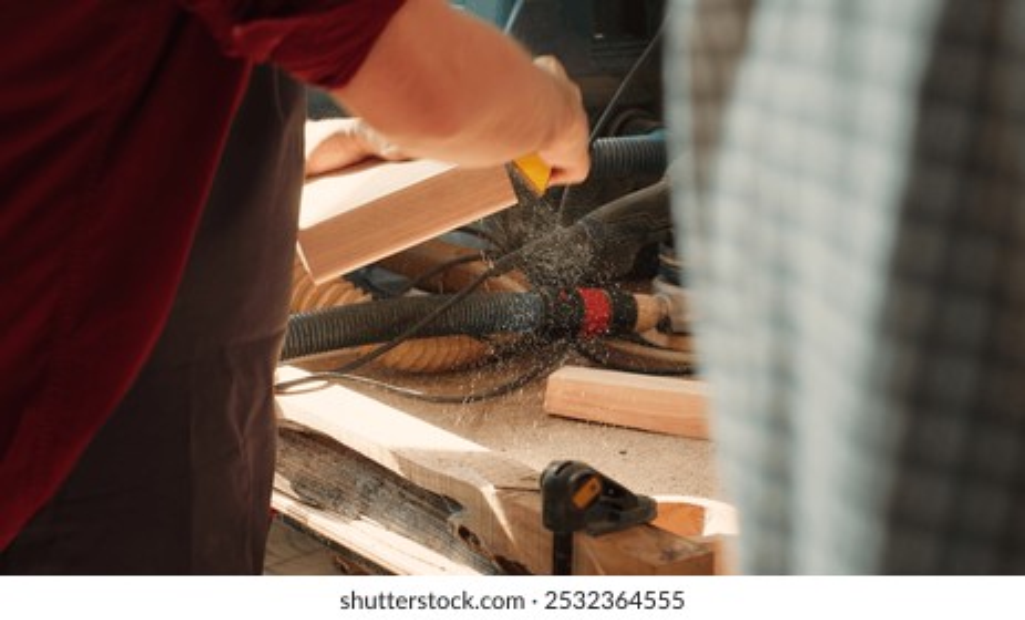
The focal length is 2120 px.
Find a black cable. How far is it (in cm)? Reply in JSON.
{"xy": [395, 339], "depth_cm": 230.5}
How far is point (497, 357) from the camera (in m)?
2.478
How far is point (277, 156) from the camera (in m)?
1.486
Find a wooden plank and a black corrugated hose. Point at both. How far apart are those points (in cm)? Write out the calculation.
Wooden plank: at (483, 488), depth ≈ 175.9 cm
Black corrugated hose: at (459, 319), depth ≈ 235.4 cm
Gap across the image ≈ 14.1 cm
Depth gap = 235.4 − 175.9 = 59.5 cm
Distance = √(gap across the image² + depth gap²) = √(14.1² + 59.5²) = 61.1 cm
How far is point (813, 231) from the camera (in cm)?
108.7
